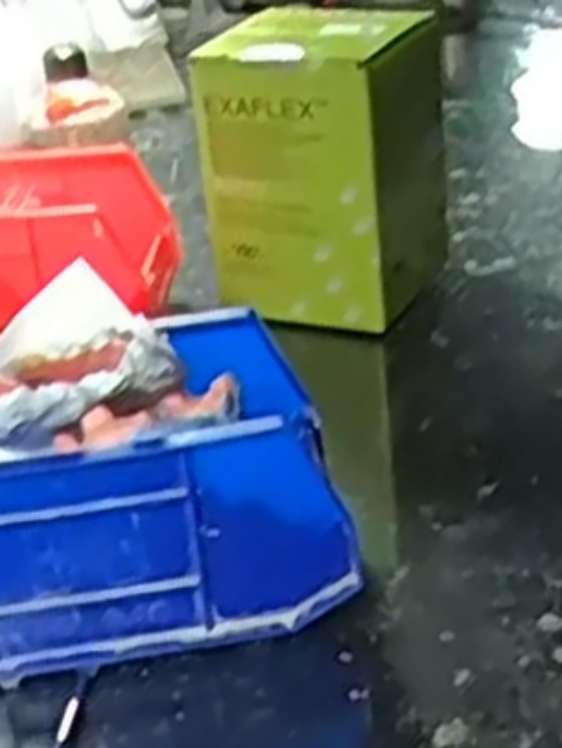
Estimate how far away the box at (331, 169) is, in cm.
74.2
